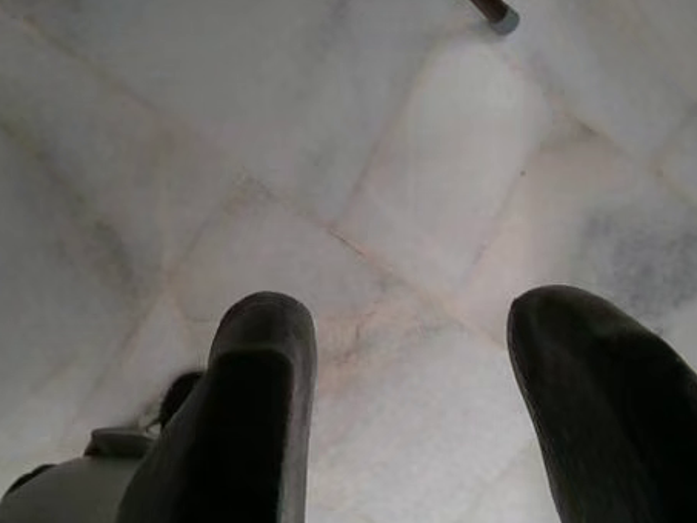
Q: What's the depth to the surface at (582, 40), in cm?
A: about 68.1 cm
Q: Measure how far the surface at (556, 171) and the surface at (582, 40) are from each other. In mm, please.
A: about 143 mm
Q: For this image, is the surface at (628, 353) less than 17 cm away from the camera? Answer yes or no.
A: yes
